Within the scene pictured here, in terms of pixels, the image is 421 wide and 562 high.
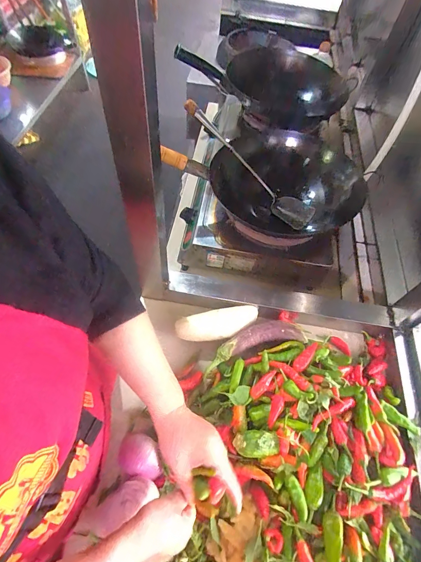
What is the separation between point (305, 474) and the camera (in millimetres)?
501

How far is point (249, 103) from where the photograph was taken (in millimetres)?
894

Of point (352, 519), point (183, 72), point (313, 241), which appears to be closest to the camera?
point (352, 519)

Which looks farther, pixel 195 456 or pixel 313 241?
pixel 313 241

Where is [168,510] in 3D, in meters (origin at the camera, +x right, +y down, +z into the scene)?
(-0.052, 0.281, 0.378)

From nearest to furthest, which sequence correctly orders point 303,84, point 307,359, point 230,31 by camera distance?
point 307,359 → point 303,84 → point 230,31

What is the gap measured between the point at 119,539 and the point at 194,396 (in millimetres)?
261

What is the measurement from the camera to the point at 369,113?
117.3 cm

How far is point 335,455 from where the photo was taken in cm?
51.3

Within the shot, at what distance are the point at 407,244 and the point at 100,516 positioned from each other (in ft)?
3.275

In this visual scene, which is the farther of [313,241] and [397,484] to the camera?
[313,241]

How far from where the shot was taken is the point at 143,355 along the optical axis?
41.7 centimetres

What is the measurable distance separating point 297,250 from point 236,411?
0.391 meters

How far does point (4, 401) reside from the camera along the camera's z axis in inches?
8.95

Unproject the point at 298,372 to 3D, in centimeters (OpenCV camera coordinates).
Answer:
(16.0, 16.8, 56.9)

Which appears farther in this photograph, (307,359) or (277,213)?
(277,213)

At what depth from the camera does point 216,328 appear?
63.0cm

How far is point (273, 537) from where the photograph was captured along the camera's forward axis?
464 millimetres

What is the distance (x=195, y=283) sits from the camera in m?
0.677

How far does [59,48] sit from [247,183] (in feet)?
7.456

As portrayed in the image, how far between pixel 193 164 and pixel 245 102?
14.28 inches

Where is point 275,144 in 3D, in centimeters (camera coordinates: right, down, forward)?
(16.3, -34.1, 78.5)

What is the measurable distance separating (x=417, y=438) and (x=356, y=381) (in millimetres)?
126
